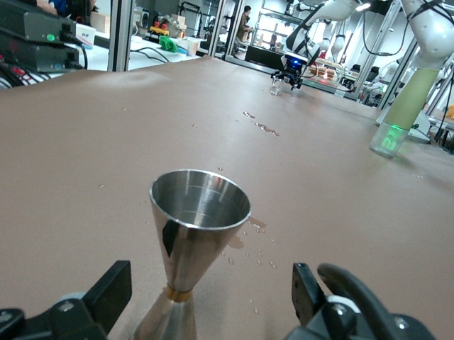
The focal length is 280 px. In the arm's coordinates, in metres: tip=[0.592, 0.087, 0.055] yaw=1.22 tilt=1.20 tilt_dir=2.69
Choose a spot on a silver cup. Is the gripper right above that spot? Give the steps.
Silver cup: at (201, 208)
Going straight down, the gripper lands at: (211, 276)
Error right in the picture ~ -0.016 m
Error up in the picture ~ 0.005 m
Picture right, in the arm's axes = (cos(yaw), sin(yaw)) = (cos(1.22), sin(1.22)) = (0.344, 0.939)
Picture up, in the arm's axes = (-sin(yaw), cos(yaw)) = (-0.939, 0.344)
Move = error right * picture right + error up * picture up = -0.016 * (0.344, 0.939) + 0.005 * (-0.939, 0.344) = (-0.010, -0.013) m
Target = tip + move = (0.592, 0.087) + (-0.010, -0.013) = (0.582, 0.074) m
Length of the move = sqrt((-0.010)**2 + (-0.013)**2) = 0.016 m
Lined up (within 0.02 m)? 0.016 < 0.02, so yes
